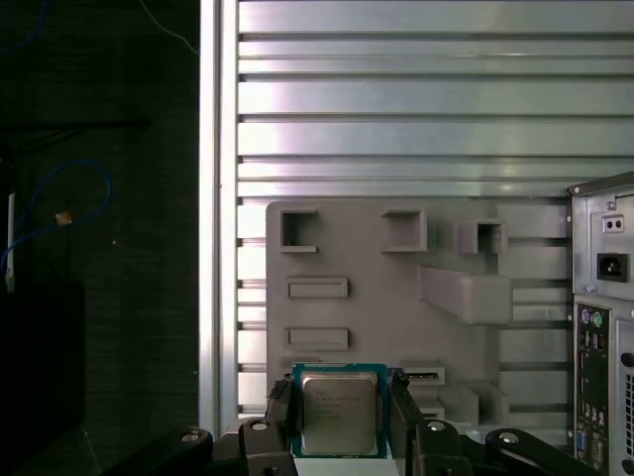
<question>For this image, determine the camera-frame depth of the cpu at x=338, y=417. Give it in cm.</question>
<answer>15.2 cm</answer>
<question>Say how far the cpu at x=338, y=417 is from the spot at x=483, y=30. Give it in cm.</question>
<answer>38.9 cm</answer>
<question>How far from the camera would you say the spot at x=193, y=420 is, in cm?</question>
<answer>121.7 cm</answer>
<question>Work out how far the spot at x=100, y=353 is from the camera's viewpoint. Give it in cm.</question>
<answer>122.4 cm</answer>
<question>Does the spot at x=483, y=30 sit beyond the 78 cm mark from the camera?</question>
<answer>no</answer>
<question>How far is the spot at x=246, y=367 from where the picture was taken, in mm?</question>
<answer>380 mm</answer>
